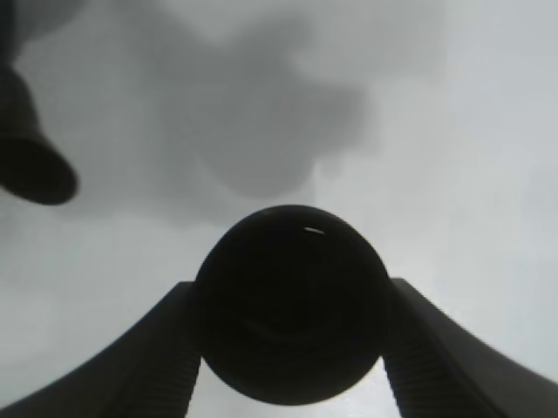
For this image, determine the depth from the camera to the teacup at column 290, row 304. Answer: 117 mm
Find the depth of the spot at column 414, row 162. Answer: 216 mm
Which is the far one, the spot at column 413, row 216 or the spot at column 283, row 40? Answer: the spot at column 413, row 216
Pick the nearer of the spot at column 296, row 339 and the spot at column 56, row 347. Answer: the spot at column 296, row 339
